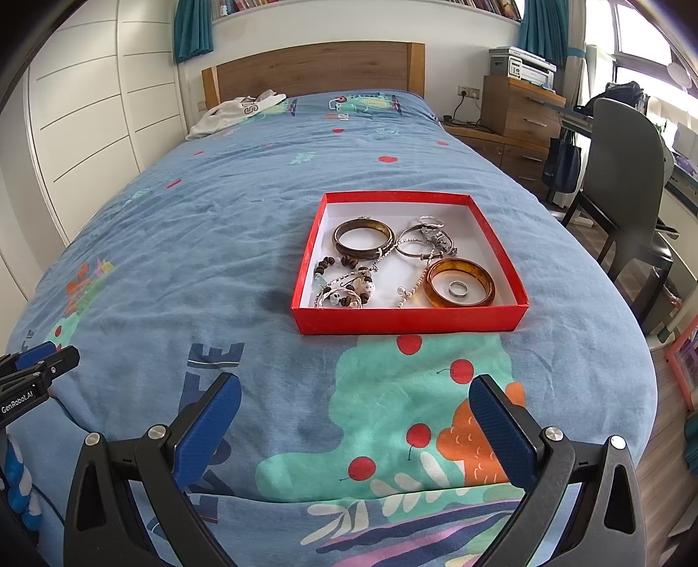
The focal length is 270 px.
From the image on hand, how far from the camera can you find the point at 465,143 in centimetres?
136.7

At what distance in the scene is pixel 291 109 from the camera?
1.19m

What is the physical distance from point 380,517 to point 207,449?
0.13 m

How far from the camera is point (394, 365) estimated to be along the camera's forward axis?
0.20 metres

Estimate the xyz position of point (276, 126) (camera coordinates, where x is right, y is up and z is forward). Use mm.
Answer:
(-340, 741, 962)

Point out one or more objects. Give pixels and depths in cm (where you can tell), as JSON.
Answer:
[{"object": "wooden headboard", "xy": [313, 72], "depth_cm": 131.5}, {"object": "shallow red box", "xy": [410, 320], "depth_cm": 21.4}, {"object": "dark brown bangle", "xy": [364, 238]}, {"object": "small silver ring", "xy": [457, 287]}]

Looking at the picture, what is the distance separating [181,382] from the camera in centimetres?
20.3

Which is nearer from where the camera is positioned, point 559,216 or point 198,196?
point 198,196

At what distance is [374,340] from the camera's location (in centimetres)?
22.0

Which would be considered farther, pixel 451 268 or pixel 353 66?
pixel 353 66

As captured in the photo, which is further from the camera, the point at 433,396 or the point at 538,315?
the point at 538,315

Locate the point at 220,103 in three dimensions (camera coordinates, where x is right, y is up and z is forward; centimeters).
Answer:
(-100.0, 143.8, 141.5)

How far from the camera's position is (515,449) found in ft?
0.20

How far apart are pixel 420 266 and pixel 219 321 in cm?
22.1

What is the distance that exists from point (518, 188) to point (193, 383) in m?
0.66

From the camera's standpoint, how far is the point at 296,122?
100.7 centimetres

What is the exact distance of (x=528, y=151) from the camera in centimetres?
132.0

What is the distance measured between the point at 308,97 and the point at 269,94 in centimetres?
24.2
